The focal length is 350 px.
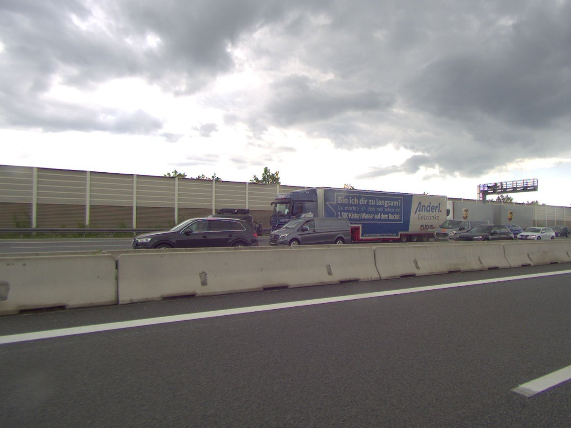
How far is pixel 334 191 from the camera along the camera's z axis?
25.4 meters

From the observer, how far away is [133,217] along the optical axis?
112 ft

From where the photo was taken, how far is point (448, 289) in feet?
24.7

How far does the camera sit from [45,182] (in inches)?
1214

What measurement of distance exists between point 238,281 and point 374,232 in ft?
72.1

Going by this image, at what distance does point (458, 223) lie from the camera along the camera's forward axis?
1071 inches

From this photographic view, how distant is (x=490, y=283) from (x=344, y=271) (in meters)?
3.38

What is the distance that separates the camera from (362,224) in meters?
26.7

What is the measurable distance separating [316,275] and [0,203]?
32.3 meters

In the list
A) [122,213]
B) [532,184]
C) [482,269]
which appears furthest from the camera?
[532,184]

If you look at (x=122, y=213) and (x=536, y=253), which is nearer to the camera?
(x=536, y=253)

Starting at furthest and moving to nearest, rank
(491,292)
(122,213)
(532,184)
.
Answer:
1. (532,184)
2. (122,213)
3. (491,292)

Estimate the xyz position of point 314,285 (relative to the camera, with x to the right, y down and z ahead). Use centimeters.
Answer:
(66, 152, 778)

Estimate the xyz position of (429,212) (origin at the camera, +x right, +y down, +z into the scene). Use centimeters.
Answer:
(1254, -17, 3068)

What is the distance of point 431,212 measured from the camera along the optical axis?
30857mm

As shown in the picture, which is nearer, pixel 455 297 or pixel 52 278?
pixel 52 278

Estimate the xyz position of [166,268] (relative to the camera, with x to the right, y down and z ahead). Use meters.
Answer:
(-2.17, 0.96, 6.41)

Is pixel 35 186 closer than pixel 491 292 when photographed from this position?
No

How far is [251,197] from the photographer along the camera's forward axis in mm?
40910

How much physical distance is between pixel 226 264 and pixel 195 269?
2.10ft

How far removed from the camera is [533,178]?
174 feet

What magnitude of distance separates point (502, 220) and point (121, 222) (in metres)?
43.5

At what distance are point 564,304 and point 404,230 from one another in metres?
23.4
